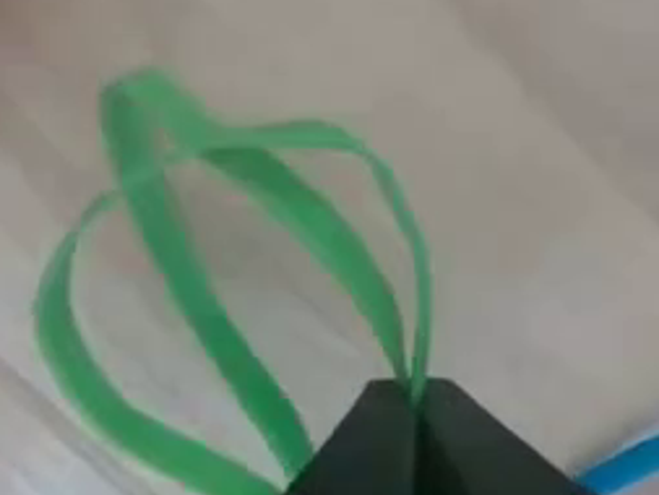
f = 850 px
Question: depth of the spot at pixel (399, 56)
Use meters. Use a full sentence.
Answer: The range from the camera to the spot at pixel (399, 56) is 0.125 m.

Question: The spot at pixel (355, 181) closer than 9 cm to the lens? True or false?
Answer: False

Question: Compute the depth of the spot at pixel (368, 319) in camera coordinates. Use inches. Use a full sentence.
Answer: From where the picture was taken, the spot at pixel (368, 319) is about 5.4 in away.

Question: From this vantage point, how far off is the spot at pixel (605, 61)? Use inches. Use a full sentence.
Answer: The z-distance from the camera to the spot at pixel (605, 61) is 4.8 in.

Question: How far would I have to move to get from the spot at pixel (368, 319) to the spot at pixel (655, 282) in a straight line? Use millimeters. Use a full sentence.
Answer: As the crow flies, the spot at pixel (368, 319) to the spot at pixel (655, 282) is 45 mm.

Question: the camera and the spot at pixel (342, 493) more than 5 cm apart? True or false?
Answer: True

